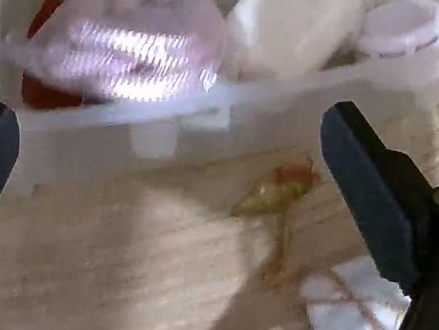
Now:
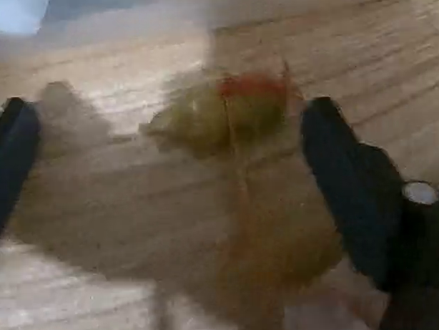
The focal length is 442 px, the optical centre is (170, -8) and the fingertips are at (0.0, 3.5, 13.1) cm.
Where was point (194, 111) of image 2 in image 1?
[261, 194]
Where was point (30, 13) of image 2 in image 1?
[168, 148]
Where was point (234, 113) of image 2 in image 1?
[283, 192]
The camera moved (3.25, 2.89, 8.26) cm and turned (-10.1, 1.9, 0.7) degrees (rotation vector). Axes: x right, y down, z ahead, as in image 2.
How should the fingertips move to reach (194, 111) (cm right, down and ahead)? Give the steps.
Match in image 1: (261, 194)
Lens distortion: too large to triangulate
Depth ~ 12.0 cm
Right of the camera = (x - centre x) * depth / focal length = (194 - 170) * 12.0 / 442 = 0.7 cm
Down from the camera = (y - centre y) * depth / focal length = (111 - (-8)) * 12.0 / 442 = 3.2 cm
From the fingertips = (right, down, depth) - fingertips = (0.7, 3.2, 12.0) - (0.0, 3.5, 13.1) = (0.7, -0.3, -1.1) cm
Between the fingers? yes
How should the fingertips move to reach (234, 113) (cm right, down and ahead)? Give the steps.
Match in image 1: (283, 192)
Lens distortion: too large to triangulate
Depth ~ 12.3 cm
Right of the camera ~ 1.9 cm
Down from the camera ~ 3.5 cm
From the fingertips = (right, down, depth) - fingertips = (1.9, 3.5, 12.3) - (0.0, 3.5, 13.1) = (1.9, 0.0, -0.8) cm
Between the fingers? yes
